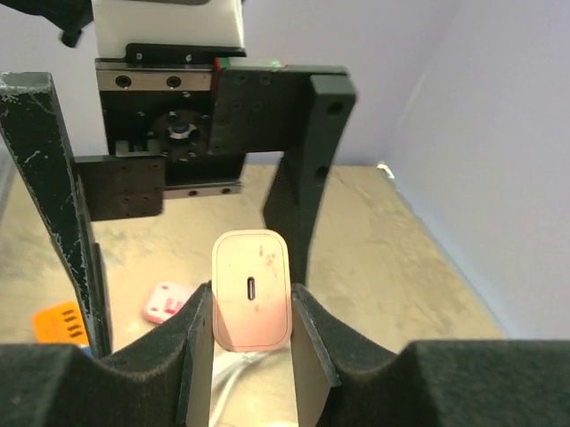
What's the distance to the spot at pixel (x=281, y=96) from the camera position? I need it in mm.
172 mm.

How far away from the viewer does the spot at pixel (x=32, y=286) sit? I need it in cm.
46.4 cm.

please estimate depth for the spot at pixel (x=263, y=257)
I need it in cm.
13.8 cm.

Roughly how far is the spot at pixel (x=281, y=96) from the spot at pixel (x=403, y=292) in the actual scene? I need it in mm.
506 mm.

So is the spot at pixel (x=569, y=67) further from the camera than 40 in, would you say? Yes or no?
No.

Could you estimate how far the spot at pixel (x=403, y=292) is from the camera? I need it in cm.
61.0 cm.

